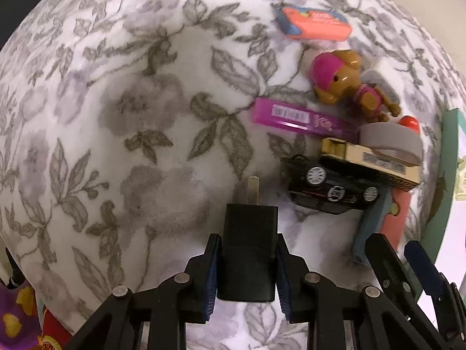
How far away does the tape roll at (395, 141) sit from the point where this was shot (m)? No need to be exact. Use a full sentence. The camera sees the tape roll at (395, 141) at a depth of 0.11 m.
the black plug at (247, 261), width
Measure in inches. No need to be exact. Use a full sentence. To fit around the black plug at (247, 261), the fingers should spread 1 in.
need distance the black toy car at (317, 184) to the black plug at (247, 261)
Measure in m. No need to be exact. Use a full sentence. From the black toy car at (317, 184) to the black plug at (247, 261) it is 0.06 m.
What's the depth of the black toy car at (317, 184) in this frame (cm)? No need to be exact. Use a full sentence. The camera sees the black toy car at (317, 184) at a depth of 11 cm.
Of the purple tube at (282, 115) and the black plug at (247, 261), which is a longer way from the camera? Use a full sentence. Seen from the camera, of the purple tube at (282, 115) and the black plug at (247, 261) the further one is the purple tube.
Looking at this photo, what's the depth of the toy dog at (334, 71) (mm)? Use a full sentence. In camera coordinates, the toy dog at (334, 71) has a depth of 115 mm.
